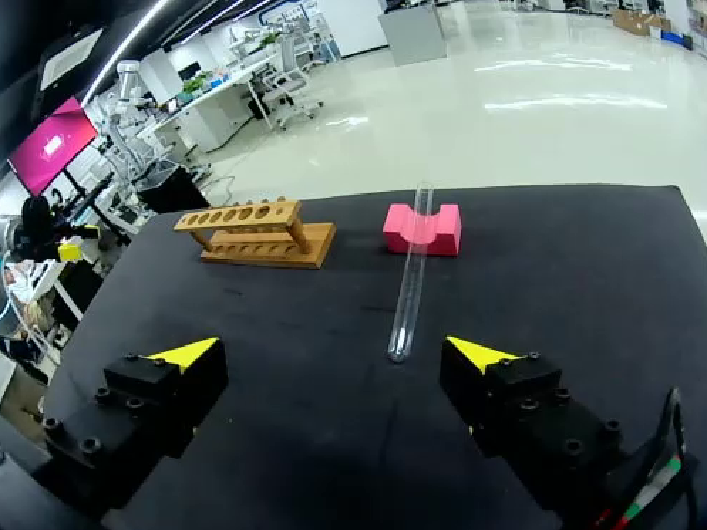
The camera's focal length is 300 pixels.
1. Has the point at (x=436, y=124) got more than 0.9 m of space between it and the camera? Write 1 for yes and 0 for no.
1
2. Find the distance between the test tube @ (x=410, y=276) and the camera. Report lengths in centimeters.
31.7
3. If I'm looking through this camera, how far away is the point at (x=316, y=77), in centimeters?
407.1
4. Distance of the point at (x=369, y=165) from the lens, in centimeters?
195.6
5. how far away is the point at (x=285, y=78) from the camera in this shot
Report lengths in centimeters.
285.2
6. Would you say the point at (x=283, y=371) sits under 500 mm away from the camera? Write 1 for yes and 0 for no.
1
